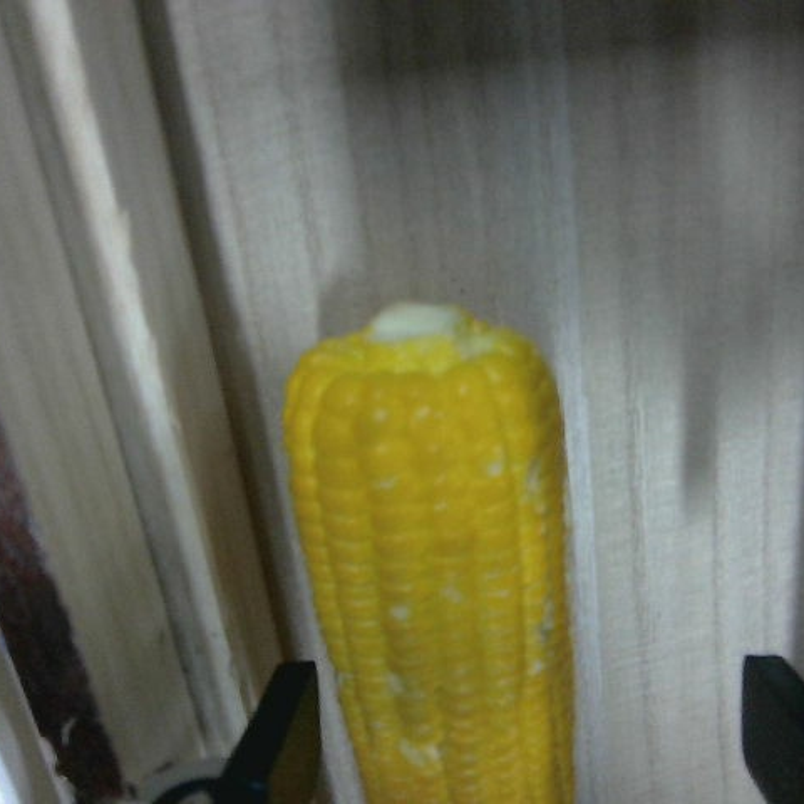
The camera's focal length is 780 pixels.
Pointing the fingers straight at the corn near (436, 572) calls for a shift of 0.02 m to the left and 0.03 m up.
